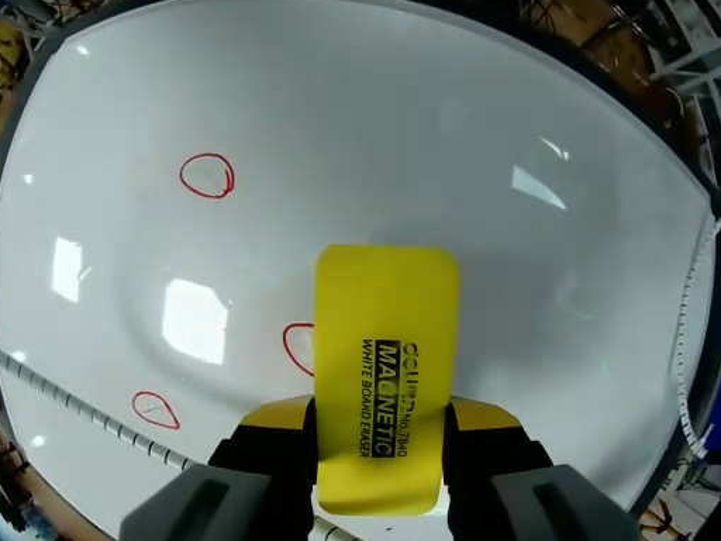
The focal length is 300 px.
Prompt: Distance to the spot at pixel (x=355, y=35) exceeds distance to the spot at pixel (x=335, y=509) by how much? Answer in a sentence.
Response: With the spot at pixel (x=335, y=509) set to zero depth, the spot at pixel (x=355, y=35) sits at 62 mm.

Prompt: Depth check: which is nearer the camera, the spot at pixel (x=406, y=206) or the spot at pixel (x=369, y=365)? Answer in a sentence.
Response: Looking at the spot at pixel (x=406, y=206) and the spot at pixel (x=369, y=365), the camera sits closer to the spot at pixel (x=369, y=365).

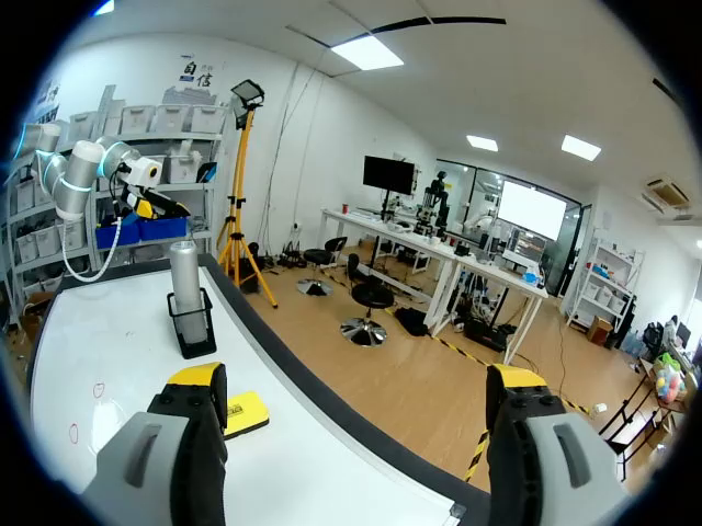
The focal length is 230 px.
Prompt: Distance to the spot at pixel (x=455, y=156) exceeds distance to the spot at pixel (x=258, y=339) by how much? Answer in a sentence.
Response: With the spot at pixel (x=258, y=339) set to zero depth, the spot at pixel (x=455, y=156) sits at 4572 mm.

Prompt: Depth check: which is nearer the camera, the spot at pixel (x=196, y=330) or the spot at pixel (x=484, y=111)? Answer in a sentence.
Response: Looking at the spot at pixel (x=196, y=330) and the spot at pixel (x=484, y=111), the camera sits closer to the spot at pixel (x=196, y=330).

